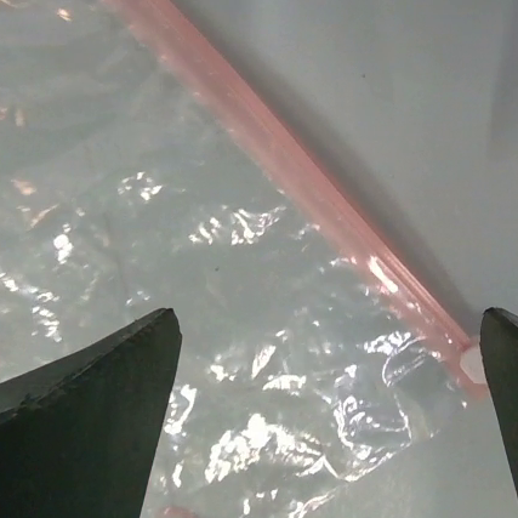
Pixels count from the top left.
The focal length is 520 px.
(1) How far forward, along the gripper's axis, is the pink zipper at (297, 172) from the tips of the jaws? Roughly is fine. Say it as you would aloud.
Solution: six centimetres
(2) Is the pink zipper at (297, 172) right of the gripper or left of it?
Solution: left
